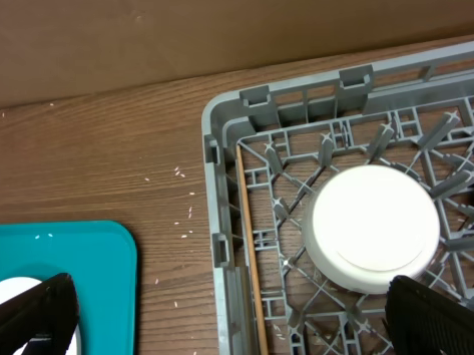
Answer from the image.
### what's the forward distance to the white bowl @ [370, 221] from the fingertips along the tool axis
15cm.

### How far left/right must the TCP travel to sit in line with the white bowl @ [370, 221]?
Right: 11cm.

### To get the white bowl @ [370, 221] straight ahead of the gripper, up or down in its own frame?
Down.

